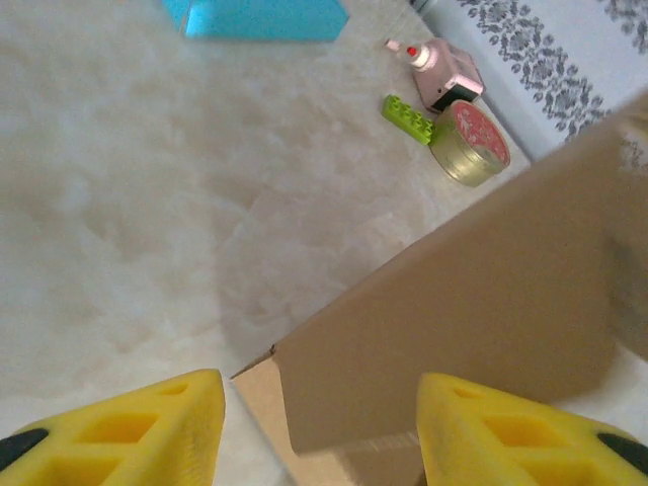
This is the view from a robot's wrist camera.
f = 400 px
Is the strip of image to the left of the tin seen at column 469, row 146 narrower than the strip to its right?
No

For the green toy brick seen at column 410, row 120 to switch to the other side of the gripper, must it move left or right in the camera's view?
Left

